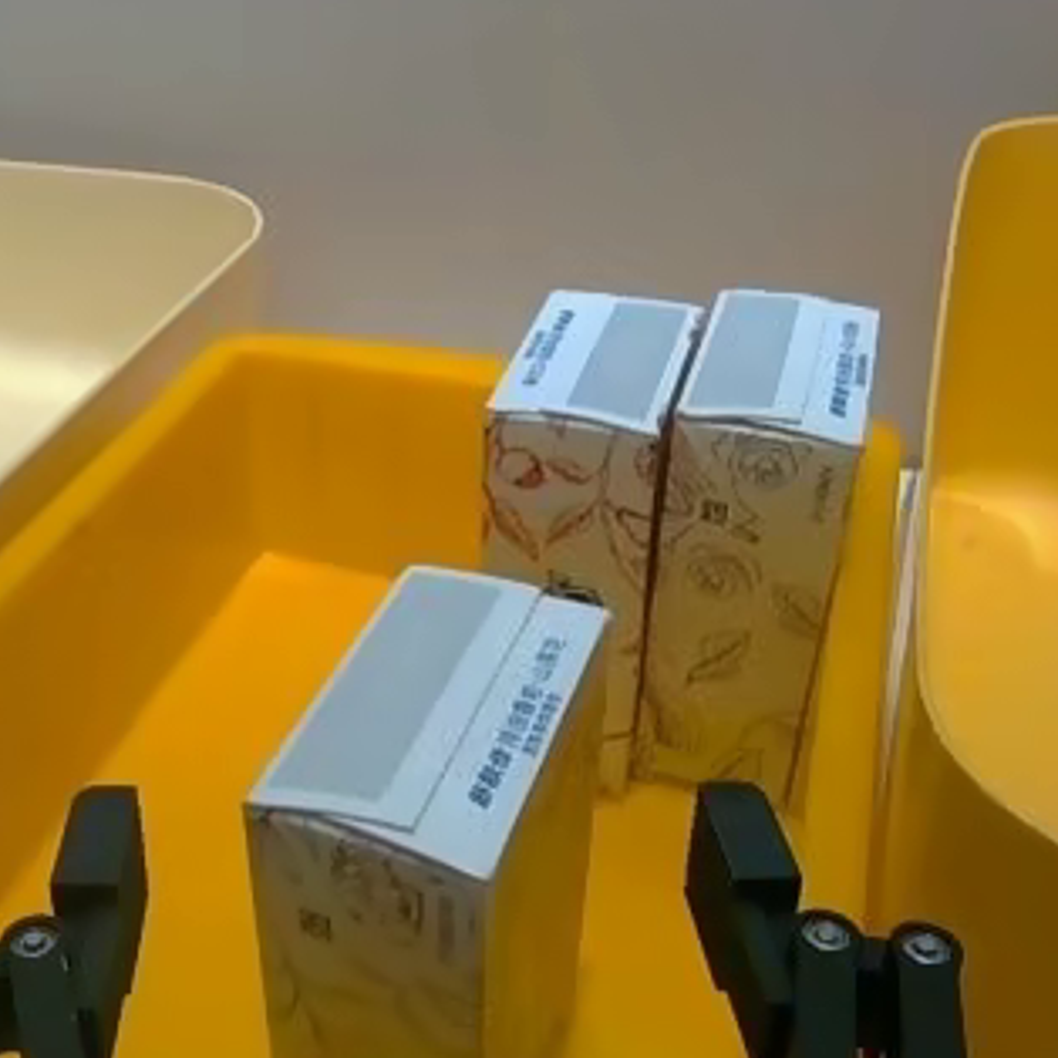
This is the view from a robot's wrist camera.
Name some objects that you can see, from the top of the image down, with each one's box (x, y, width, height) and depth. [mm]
small cardboard box: [482, 290, 222, 502]; 257 mm
small cardboard box: [640, 290, 239, 515]; 249 mm

